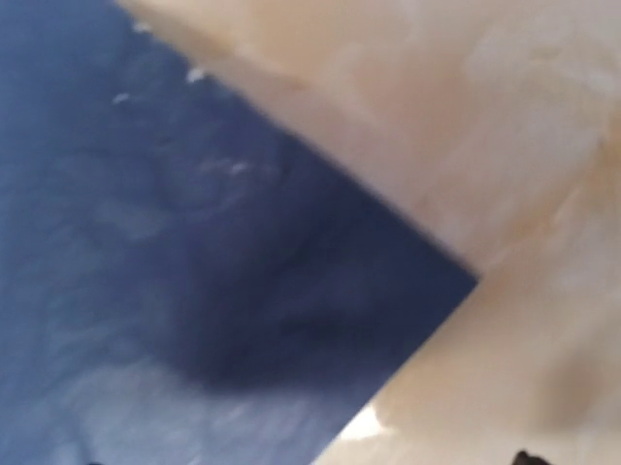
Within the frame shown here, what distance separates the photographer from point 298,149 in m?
0.101

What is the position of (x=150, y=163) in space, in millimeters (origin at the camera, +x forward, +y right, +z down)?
(108, -35, -16)

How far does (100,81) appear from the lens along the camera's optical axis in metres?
0.107

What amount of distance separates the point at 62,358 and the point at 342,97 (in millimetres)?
99

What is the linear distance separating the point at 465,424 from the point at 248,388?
5.1cm

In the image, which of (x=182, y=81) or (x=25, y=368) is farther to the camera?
(x=25, y=368)

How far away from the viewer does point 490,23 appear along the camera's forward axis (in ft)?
0.294

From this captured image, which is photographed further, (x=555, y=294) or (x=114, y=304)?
(x=114, y=304)

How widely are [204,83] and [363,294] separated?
0.185 ft

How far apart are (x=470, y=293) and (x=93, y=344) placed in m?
0.093

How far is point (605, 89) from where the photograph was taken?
87 mm

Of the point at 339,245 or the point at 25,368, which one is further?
the point at 25,368

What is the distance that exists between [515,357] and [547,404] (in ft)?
0.047

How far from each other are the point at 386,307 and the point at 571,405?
48mm

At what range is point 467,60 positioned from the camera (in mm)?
92

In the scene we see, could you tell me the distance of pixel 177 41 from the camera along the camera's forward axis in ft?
0.335

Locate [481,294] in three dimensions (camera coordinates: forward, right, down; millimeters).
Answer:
(99, 37, 13)

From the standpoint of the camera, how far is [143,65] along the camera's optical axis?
104mm

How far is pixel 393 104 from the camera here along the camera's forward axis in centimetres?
9.6

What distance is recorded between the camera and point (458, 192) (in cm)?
9.6

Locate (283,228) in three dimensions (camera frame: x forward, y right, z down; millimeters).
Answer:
(105, -5, -1)
